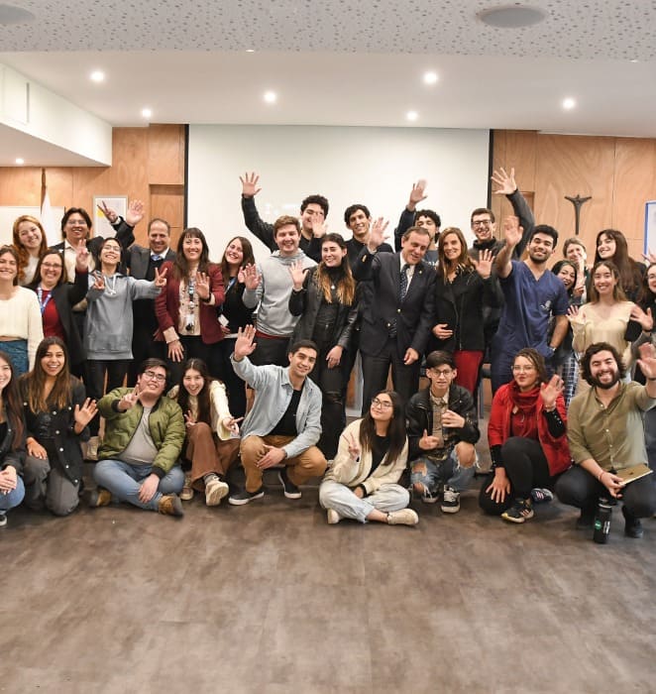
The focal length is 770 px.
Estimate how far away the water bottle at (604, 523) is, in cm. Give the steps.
Endpoints: (606, 497), (599, 544)
Real span ≈ 22.8 cm
Apparent span = √((606 - 599)² + (544 - 497)²) = 48 px
Distance = focal length × real span / apparent span = 770 × 22.8 / 48 = 365.8 cm
